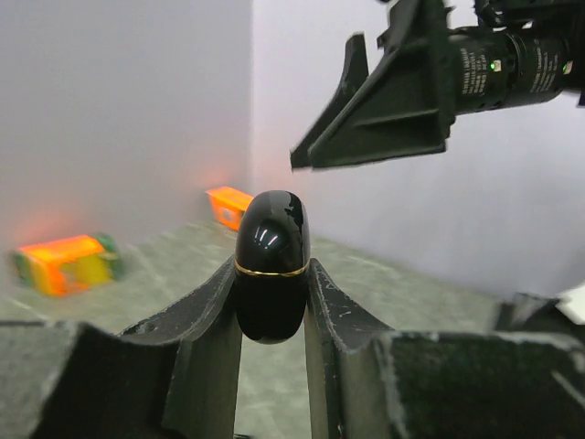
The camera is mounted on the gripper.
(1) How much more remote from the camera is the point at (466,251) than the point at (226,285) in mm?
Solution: 626 millimetres
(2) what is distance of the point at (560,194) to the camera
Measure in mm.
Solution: 606 millimetres
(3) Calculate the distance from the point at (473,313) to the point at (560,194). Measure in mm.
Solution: 253 millimetres
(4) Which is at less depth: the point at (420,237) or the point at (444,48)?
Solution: The point at (444,48)
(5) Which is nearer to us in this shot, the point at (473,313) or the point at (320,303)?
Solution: The point at (320,303)
